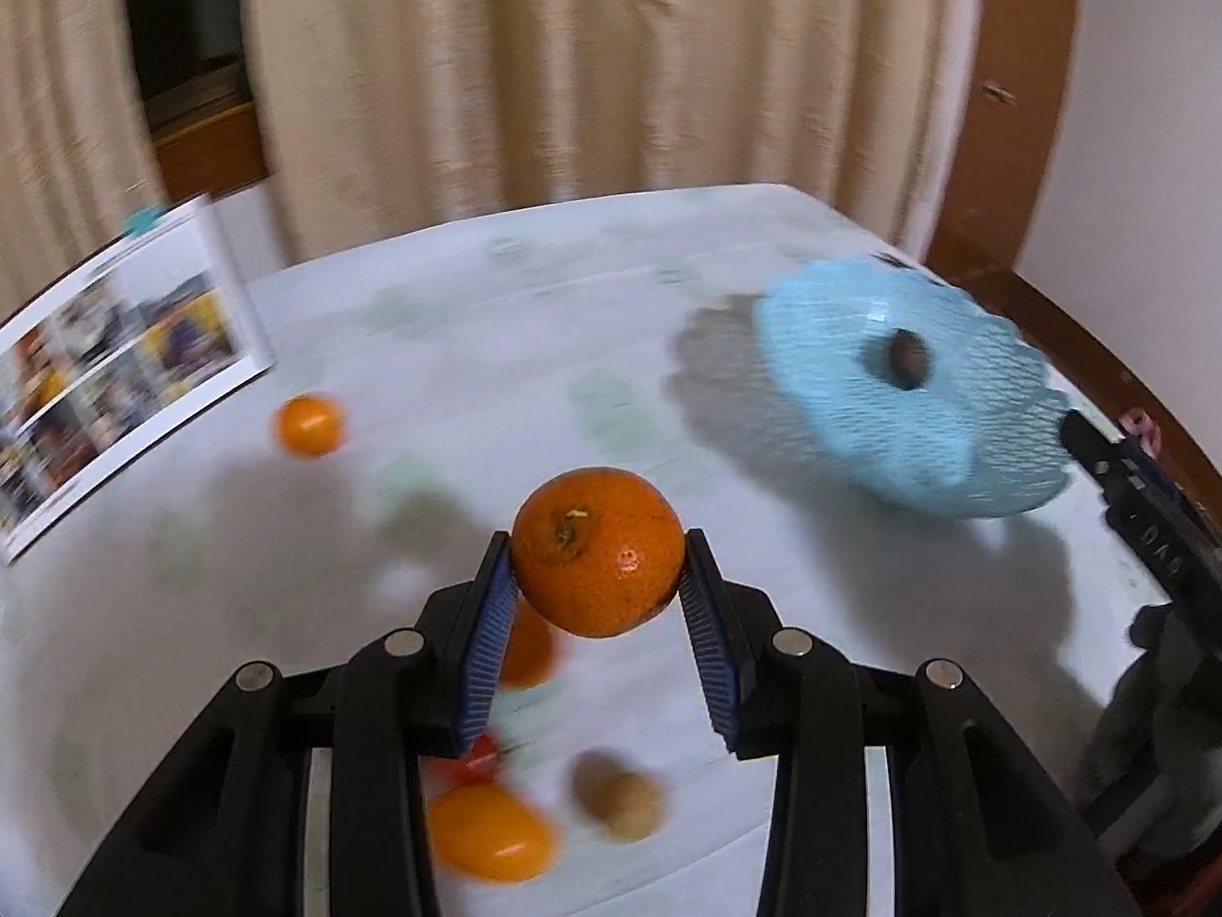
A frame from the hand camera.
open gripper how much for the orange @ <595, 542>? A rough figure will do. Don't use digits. Four centimetres.
